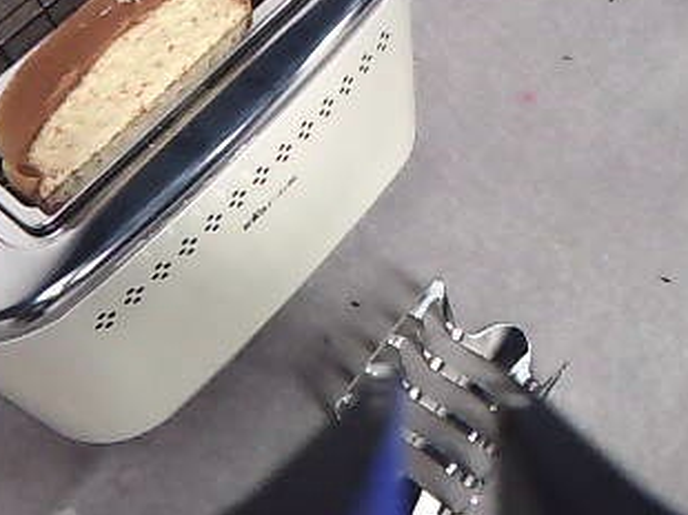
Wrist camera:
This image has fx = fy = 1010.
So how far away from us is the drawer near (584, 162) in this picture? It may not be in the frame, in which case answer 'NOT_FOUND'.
NOT_FOUND
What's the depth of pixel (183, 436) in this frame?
52.0 centimetres
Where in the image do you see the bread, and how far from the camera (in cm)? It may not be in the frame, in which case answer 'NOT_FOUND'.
(132, 69), 35.4 centimetres
